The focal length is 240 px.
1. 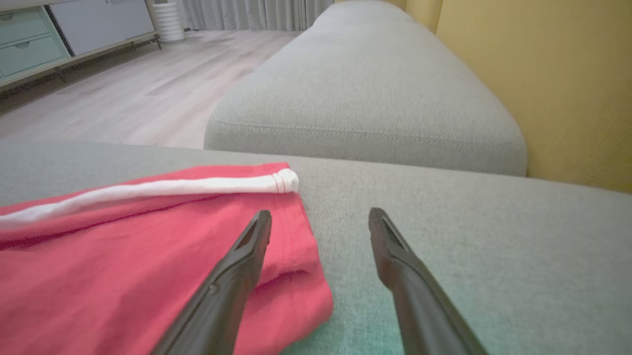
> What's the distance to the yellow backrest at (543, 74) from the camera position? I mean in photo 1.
39.5cm
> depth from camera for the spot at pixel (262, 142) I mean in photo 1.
40.6cm
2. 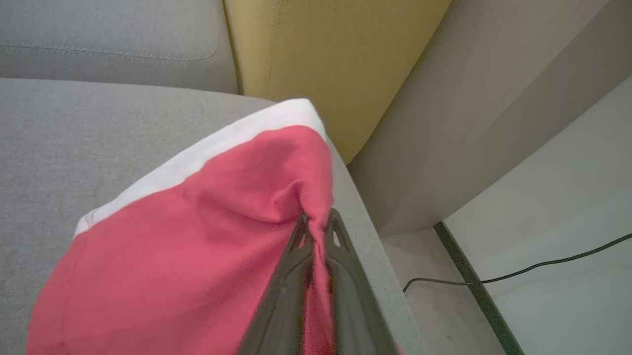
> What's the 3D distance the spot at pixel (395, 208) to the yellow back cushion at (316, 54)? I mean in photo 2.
38.1cm
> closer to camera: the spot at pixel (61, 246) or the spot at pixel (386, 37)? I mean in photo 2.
the spot at pixel (61, 246)
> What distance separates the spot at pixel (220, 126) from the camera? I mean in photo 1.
42.1cm
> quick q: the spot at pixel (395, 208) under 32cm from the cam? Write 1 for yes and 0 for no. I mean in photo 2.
0
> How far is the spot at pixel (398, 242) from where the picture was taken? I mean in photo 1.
8.8cm
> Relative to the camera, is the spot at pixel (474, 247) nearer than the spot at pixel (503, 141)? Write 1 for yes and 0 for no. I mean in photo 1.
1
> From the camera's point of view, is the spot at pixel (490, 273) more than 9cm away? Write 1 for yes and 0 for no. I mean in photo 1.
1
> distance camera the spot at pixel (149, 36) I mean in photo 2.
38.3cm
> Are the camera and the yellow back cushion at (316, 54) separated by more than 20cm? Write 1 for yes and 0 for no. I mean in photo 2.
1
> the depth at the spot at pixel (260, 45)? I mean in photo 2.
40.7cm
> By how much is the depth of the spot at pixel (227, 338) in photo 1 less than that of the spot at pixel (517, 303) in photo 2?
57.9cm
